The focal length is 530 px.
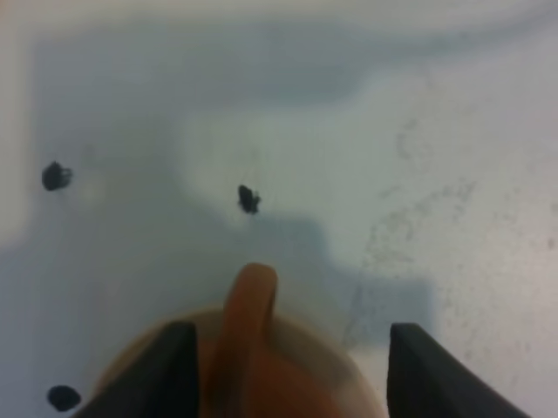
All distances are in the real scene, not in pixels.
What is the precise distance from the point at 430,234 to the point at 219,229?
0.244 ft

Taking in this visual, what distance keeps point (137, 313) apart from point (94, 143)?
0.07 metres

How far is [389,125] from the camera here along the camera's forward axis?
0.597 feet

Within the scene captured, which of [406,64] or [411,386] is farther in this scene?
[406,64]

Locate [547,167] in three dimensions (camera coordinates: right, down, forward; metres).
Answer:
(0.087, -0.012, 0.172)

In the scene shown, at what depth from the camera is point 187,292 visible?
0.651 ft

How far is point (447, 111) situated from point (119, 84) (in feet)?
0.39

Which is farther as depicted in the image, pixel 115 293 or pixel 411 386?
pixel 115 293

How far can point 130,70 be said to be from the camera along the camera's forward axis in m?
0.20

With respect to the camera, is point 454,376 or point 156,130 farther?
point 156,130

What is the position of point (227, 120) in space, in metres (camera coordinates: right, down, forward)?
(-0.018, -0.031, 0.193)

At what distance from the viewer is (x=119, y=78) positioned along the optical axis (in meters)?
0.20

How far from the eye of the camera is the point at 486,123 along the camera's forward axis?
0.575 feet

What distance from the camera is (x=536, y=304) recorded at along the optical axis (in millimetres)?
173

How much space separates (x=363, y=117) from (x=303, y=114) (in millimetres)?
21

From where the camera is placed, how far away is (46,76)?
206 mm

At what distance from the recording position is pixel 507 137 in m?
0.17

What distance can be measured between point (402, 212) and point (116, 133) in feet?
0.36

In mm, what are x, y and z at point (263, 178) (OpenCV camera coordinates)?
(-5, -10, 191)

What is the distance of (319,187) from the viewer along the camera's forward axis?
0.613 feet

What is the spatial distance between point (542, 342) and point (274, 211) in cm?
9.8
